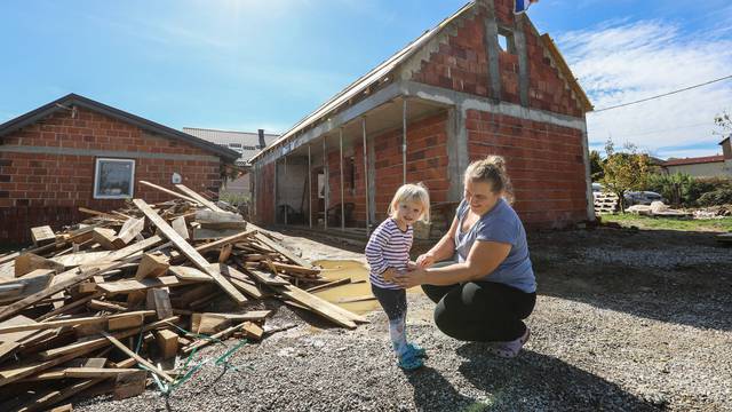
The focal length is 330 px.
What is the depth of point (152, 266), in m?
3.162
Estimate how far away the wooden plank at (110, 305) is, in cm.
284.8
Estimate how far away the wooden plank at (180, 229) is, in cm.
470.7
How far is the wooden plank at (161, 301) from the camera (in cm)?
290.6
